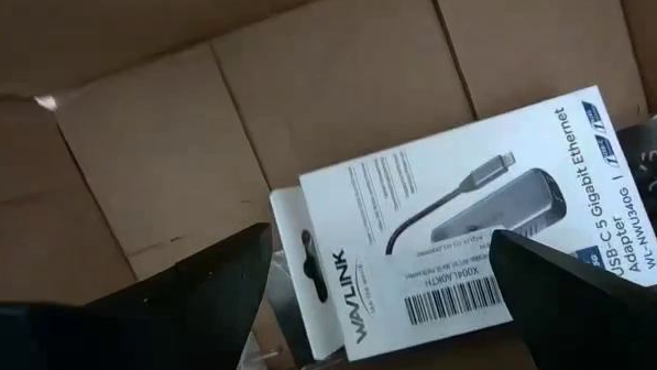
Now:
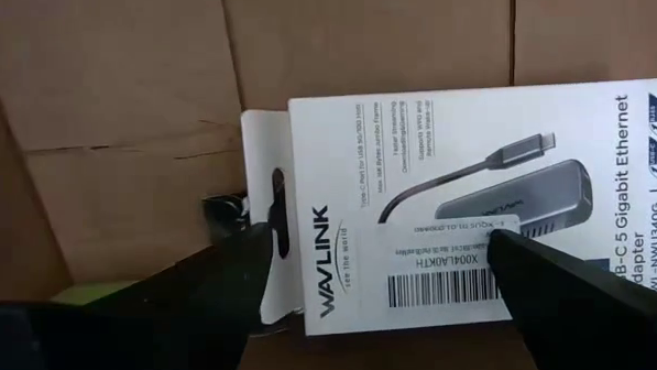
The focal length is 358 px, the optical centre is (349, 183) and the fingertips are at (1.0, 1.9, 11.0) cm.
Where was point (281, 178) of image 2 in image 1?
[309, 238]
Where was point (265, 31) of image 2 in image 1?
[274, 128]
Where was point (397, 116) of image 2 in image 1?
[381, 169]
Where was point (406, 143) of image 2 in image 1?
[393, 188]
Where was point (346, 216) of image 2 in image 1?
[359, 254]
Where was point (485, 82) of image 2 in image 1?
[452, 118]
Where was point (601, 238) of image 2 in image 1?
[583, 228]
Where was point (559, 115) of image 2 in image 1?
[511, 136]
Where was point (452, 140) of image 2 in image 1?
[428, 176]
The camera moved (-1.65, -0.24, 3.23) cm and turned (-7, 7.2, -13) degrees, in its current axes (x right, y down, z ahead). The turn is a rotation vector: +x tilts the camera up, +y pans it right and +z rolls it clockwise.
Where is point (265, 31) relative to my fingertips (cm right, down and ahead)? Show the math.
Same point in image 1: (274, 128)
Lens distortion: small
With the camera's turn undone = (274, 128) rotated by (7, -7.2, 13) degrees = (243, 58)
Parallax in y = 58 - 31 = 27 px
Pixels from centre = 58 - 183 = -125 px
Depth = (focal length * move down - pixels from centre * move ahead) / parallax = (358 * (-0.24) - (-125) * 3.23) / 27 = (-85.92 - (-403.75)) / 27 = 317.83 / 27 = 11.8 cm
Right of the camera = (x - centre x) * depth / focal length = (265 - 349) * 11.8 / 358 = -2.8 cm
Down from the camera = (y - centre y) * depth / focal length = (31 - 183) * 11.8 / 358 = -5.0 cm
From the fingertips = (right, down, depth) - fingertips = (-2.8, -5.0, 11.8) - (1.0, 1.9, 11.0) = (-3.8, -6.9, 0.8) cm
Would closing now pinch that exact spot? no
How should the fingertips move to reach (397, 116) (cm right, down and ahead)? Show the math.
Same point in image 1: (381, 169)
Lens distortion: small
With the camera's turn undone = (381, 169) rotated by (7, -7.2, 13) degrees = (344, 128)
Parallax in x = 344 - 397 = -53 px
Pixels from centre = 344 - 349 = -5 px
Depth = (focal length * move right - pixels from centre * move ahead) / parallax = (358 * (-1.65) - (-5) * 3.23) / (-53) = (-590.7 - (-16.15)) / (-53) = -574.55 / (-53) = 10.8 cm
Right of the camera = (x - centre x) * depth / focal length = (397 - 349) * 10.8 / 358 = 1.4 cm
Down from the camera = (y - centre y) * depth / focal length = (116 - 183) * 10.8 / 358 = -2.0 cm
From the fingertips = (right, down, depth) - fingertips = (1.4, -2.0, 10.8) - (1.0, 1.9, 11.0) = (0.4, -3.9, -0.2) cm
Would closing now pinch that exact spot? no
